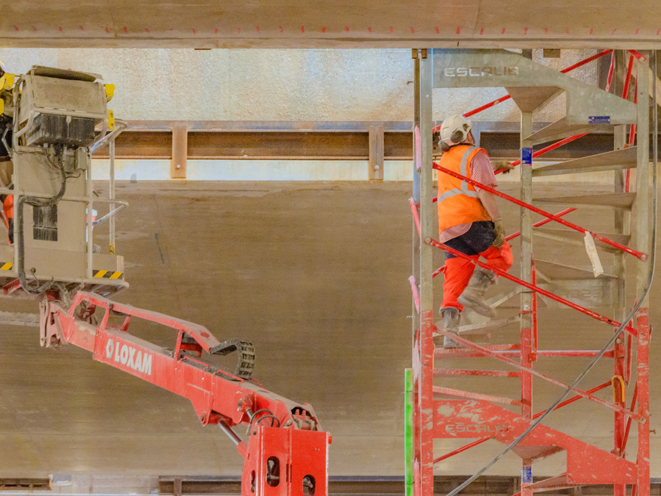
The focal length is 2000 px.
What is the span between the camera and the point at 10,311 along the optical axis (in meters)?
27.3

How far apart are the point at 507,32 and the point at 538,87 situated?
5.74 ft

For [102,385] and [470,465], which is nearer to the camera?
[102,385]

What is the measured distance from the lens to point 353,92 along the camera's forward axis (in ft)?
74.0

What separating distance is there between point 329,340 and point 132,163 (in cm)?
680

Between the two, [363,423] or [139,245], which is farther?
[363,423]

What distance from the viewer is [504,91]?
76.2 feet

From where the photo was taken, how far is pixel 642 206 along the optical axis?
17204 millimetres

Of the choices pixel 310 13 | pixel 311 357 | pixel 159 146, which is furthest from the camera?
pixel 311 357

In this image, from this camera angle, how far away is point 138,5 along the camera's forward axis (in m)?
14.6

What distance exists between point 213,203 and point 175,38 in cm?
746

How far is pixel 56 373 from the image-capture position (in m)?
29.3

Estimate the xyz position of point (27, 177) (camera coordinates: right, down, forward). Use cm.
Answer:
(-264, -61, 1743)

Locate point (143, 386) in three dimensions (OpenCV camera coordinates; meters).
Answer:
(-2.78, 2.06, 29.75)

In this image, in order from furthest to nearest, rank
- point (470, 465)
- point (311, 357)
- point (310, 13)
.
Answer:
point (470, 465)
point (311, 357)
point (310, 13)

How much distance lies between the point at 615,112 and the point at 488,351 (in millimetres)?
2464

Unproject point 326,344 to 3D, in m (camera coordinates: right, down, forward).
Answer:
(-0.05, 1.37, 28.54)

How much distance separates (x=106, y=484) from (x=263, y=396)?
25.8m

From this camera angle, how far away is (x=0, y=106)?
18166 mm

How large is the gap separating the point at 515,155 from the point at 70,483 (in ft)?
60.9

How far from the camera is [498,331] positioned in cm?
2730

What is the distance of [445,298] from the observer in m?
17.8

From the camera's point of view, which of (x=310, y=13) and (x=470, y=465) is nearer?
(x=310, y=13)
